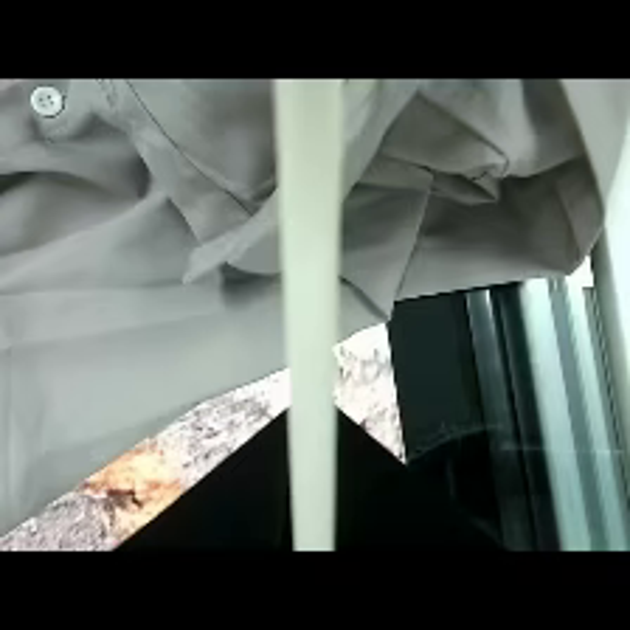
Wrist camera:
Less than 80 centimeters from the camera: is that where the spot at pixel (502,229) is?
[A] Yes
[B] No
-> [A] Yes
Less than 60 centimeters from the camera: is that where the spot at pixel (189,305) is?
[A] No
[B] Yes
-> [B] Yes
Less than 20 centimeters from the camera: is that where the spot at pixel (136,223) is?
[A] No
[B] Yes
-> [A] No
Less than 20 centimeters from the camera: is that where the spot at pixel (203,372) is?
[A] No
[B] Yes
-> [A] No
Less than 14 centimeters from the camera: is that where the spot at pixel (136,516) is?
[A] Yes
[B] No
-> [B] No
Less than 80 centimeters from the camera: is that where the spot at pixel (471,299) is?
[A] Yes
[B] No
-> [A] Yes
